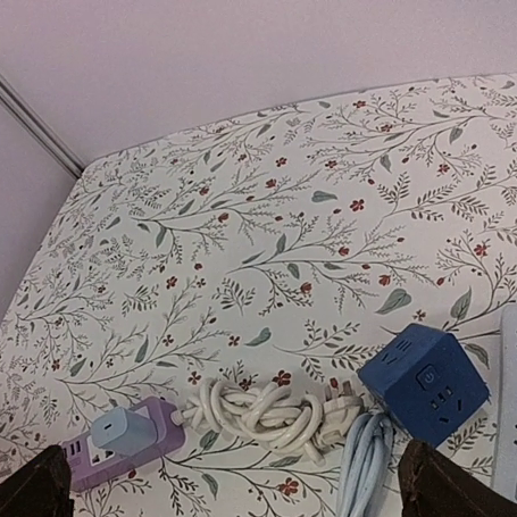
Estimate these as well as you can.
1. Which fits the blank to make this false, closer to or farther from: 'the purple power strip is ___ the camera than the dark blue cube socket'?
closer to
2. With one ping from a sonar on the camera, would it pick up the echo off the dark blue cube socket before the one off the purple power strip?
yes
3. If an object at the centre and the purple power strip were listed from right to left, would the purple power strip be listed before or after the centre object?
after
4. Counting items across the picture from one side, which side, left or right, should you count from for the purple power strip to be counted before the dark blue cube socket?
left
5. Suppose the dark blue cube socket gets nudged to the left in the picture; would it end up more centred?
yes
